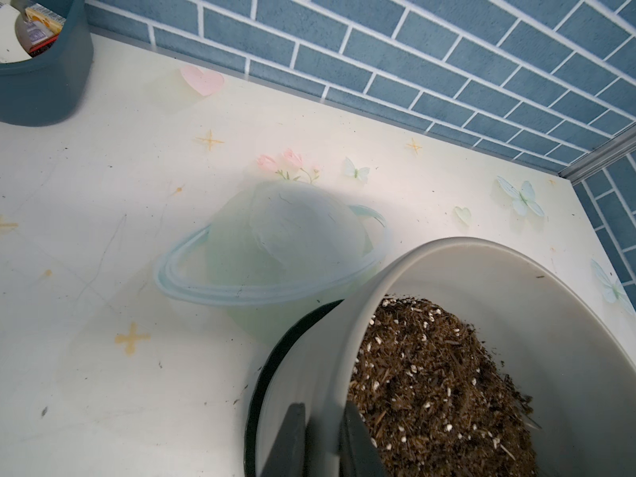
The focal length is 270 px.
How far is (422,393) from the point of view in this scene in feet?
0.542

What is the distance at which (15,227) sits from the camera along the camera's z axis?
0.224 metres

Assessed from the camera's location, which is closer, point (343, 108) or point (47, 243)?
point (47, 243)

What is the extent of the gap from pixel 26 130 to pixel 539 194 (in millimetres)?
783

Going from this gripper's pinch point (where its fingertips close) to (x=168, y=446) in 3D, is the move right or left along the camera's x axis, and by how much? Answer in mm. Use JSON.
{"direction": "left", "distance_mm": 114}

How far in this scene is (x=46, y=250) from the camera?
8.82 inches

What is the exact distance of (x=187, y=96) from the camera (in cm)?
34.2

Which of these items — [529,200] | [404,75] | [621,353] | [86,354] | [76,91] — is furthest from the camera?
[529,200]

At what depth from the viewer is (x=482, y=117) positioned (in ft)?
1.648

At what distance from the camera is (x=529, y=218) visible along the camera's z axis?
498 millimetres

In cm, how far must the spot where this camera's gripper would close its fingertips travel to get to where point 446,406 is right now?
11.9

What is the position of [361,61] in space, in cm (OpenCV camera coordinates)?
(6.5, -24.4, 41.2)

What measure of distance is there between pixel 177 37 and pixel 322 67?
0.649 ft

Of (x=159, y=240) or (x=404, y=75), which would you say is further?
(x=404, y=75)

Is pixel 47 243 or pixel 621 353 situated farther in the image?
pixel 47 243

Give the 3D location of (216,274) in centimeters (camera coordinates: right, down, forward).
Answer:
(-9.9, 3.4, 26.0)

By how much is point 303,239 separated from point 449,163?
1.073ft

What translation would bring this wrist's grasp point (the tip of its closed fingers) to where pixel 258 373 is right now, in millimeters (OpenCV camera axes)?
(-55, 58, 143)

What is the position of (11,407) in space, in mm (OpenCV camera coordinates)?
(-209, 107, 178)

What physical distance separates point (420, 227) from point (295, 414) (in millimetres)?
354

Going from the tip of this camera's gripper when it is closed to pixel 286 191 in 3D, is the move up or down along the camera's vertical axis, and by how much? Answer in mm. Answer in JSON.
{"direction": "up", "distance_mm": 108}

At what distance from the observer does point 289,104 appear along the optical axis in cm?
40.0

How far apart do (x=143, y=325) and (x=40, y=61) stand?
0.215 meters

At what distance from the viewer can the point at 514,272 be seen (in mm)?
156

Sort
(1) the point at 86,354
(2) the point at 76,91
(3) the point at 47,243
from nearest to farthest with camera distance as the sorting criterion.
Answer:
1. (1) the point at 86,354
2. (3) the point at 47,243
3. (2) the point at 76,91

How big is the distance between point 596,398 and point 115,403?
1.043 ft

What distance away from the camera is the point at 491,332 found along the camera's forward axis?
0.606 feet
